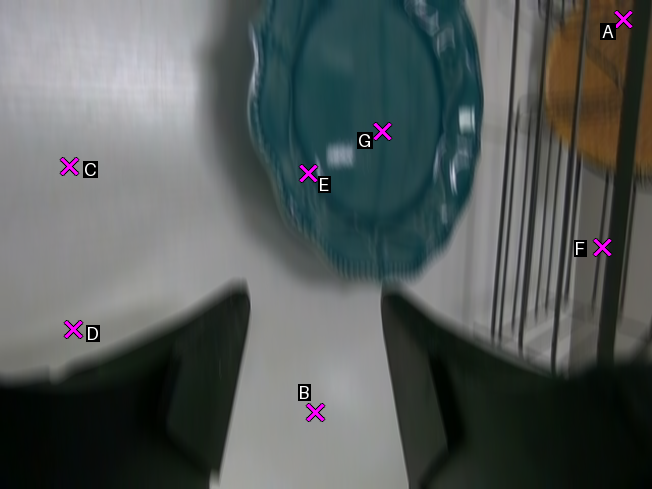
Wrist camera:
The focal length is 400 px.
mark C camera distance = 0.140 m.
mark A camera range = 0.354 m.
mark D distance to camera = 0.147 m.
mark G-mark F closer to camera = Mark G.
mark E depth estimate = 0.205 m.
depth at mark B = 0.240 m.
